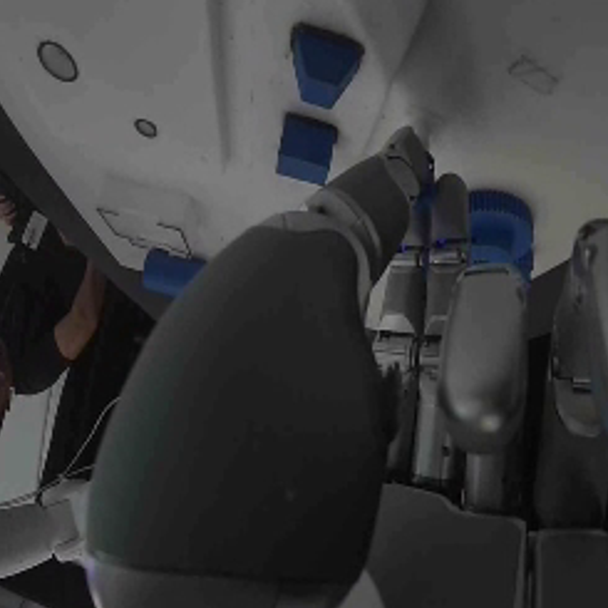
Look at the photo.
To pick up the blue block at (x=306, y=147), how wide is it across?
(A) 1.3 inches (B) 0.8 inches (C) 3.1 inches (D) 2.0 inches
B
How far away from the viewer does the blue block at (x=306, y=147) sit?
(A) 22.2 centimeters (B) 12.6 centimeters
B
